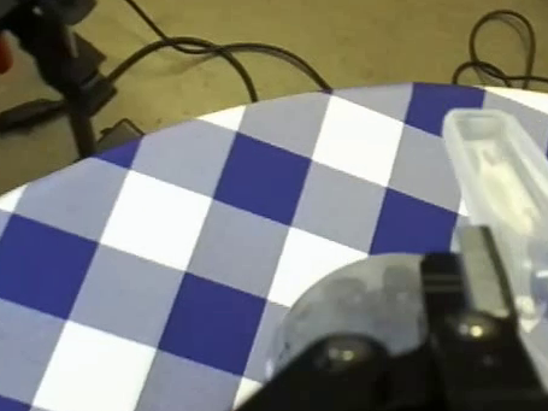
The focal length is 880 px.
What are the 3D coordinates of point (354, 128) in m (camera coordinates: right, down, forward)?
(0.045, -0.043, 0.488)

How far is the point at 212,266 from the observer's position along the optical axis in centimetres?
45.4

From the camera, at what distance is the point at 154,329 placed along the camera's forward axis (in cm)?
44.0

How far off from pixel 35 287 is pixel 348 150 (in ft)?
0.57

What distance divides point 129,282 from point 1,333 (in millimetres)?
61

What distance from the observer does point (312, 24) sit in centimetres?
141.9

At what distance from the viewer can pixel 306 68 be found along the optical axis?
139.1cm

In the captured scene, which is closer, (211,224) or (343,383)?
(343,383)

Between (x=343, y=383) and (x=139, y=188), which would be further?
(x=139, y=188)

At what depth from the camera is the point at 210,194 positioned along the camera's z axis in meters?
0.47

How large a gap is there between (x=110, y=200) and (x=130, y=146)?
0.03 m

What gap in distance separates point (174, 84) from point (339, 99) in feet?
2.86

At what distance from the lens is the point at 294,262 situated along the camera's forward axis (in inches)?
18.10

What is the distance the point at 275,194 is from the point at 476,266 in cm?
32.5

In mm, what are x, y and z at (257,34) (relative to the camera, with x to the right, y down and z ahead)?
(-25, -269, 1397)

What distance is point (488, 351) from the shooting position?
0.397 feet

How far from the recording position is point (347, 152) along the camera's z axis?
483mm

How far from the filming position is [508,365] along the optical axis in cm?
11.6

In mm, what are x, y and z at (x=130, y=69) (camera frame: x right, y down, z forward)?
(-209, -202, 1342)

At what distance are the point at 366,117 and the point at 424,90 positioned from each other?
0.04 metres

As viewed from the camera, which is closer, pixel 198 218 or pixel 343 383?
pixel 343 383
